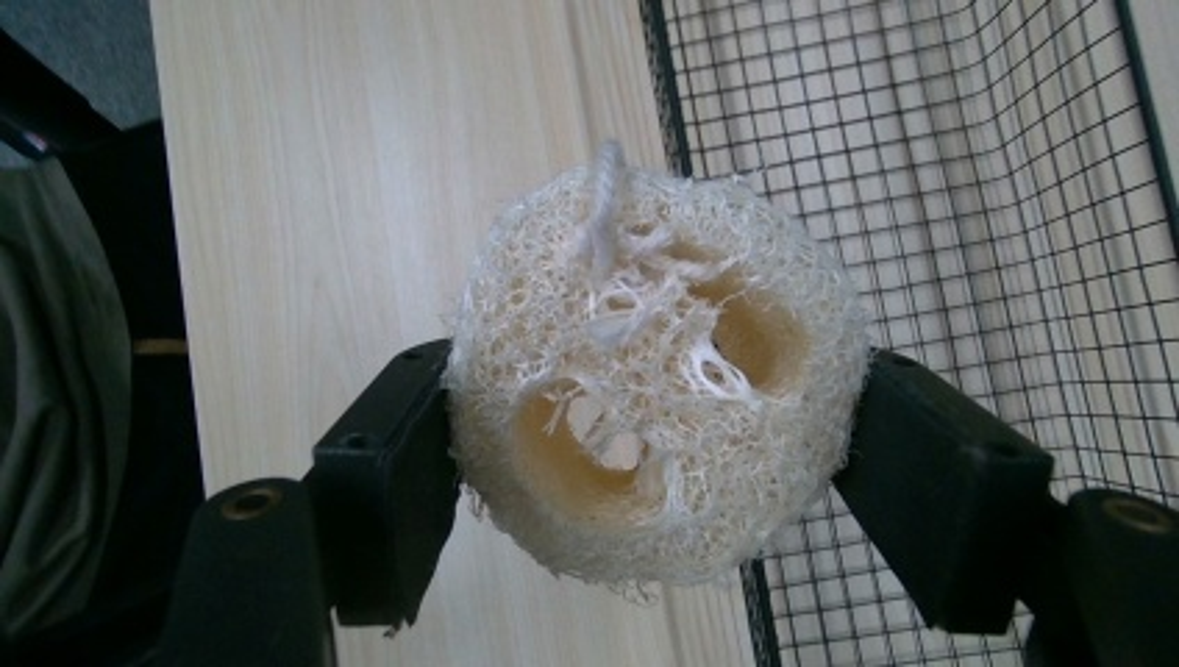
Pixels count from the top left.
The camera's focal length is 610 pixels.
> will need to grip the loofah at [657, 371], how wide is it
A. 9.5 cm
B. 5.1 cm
B
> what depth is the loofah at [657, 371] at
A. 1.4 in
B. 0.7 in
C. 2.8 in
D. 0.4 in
C
